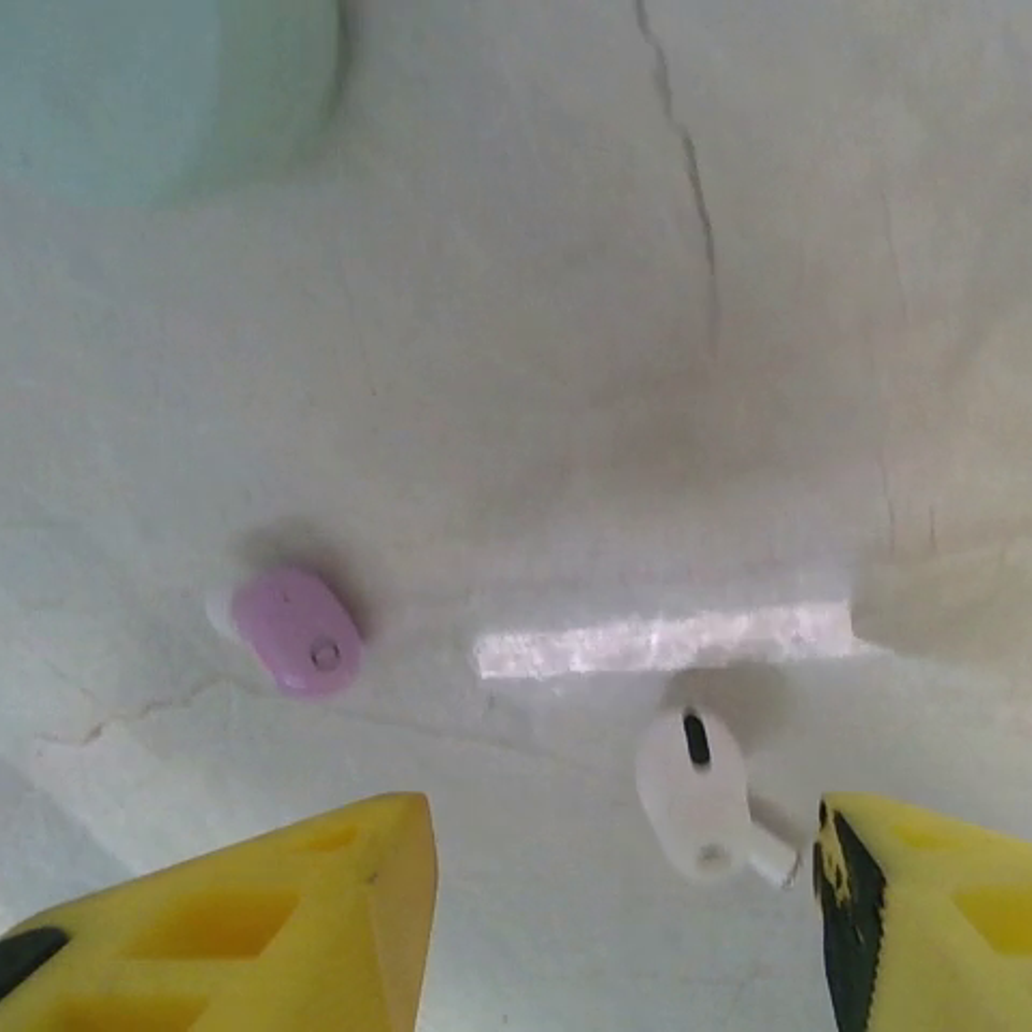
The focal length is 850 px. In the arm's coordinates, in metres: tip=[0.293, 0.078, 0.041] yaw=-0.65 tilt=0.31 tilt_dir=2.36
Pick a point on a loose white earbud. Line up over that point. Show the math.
Loose white earbud: at (695, 798)
Spot straight below the gripper: (689, 678)
Gap right in the image ~ 0.003 m
Gap up in the image ~ -0.017 m
Image right, in the arm's axes = (cos(yaw), sin(yaw)) = (cos(-0.65), sin(-0.65)) = (0.796, -0.605)
Image up, in the arm's axes = (-sin(yaw), cos(yaw)) = (0.605, 0.796)
Move = gap right * image right + gap up * image up = 0.003 * (0.796, -0.605) + (-0.017) * (0.605, 0.796) = (-0.008, -0.015) m
Goal = tip + move = (0.293, 0.078) + (-0.008, -0.015) = (0.285, 0.063) m
Length of the move = sqrt((-0.008)**2 + (-0.015)**2) = 0.017 m
Lined up before moving (within 0.02 m)? 0.017 < 0.02, so yes
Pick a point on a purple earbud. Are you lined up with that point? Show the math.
Purple earbud: at (299, 628)
Spot straight below the gripper: (689, 678)
Gap right in the image ~ -0.056 m
Gap up in the image ~ 0.005 m
Image right, in the arm's axes = (cos(yaw), sin(yaw)) = (cos(-0.65), sin(-0.65)) = (0.796, -0.605)
Image up, in the arm's axes = (-sin(yaw), cos(yaw)) = (0.605, 0.796)
Move = gap right * image right + gap up * image up = -0.056 * (0.796, -0.605) + 0.005 * (0.605, 0.796) = (-0.042, 0.038) m
Goal = tip + move = (0.293, 0.078) + (-0.042, 0.038) = (0.251, 0.116) m
Length of the move = sqrt((-0.042)**2 + 0.038**2) = 0.057 m
Lined up (within 0.02 m)? 0.057 >= 0.02, so no
